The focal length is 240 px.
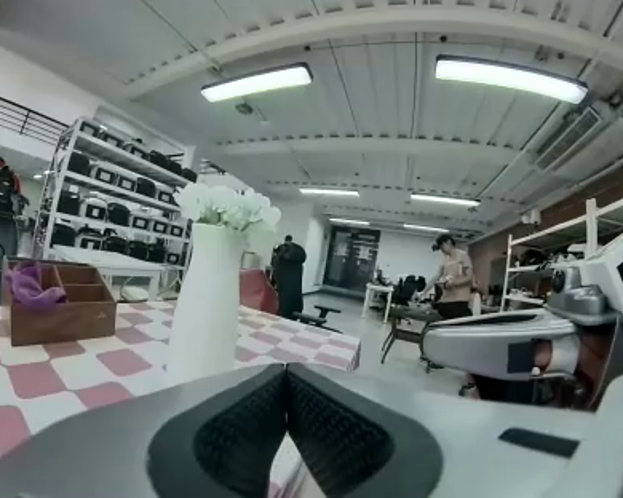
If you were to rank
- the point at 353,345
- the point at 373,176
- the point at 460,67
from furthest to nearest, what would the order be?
the point at 373,176 > the point at 460,67 > the point at 353,345

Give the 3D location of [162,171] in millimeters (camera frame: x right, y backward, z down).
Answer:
(-1936, -2713, -1029)

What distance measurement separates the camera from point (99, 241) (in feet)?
6.792

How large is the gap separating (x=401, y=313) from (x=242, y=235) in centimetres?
284.7

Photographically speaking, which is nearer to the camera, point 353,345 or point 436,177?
point 353,345

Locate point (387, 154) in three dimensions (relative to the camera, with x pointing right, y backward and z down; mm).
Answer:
(1203, -3591, -1476)

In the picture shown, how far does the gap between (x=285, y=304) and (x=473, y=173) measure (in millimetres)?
3744

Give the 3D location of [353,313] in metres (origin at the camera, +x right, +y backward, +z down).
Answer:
(0.892, -4.937, 1.344)

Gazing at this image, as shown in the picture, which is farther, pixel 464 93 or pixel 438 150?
pixel 438 150

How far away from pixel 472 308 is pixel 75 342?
333.7 cm

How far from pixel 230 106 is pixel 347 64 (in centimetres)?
166.8

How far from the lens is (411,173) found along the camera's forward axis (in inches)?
160.63

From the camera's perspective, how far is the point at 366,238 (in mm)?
5016

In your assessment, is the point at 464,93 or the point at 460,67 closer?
the point at 460,67

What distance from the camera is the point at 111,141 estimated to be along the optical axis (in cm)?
202.9

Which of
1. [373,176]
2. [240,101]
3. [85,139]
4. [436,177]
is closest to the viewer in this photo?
[85,139]

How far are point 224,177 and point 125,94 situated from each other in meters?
2.791

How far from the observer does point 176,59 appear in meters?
1.927

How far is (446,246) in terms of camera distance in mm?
2816

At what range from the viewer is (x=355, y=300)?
16.590ft

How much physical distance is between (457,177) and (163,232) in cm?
476.7

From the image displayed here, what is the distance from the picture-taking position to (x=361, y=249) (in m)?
5.023

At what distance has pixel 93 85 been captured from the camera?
1.854m
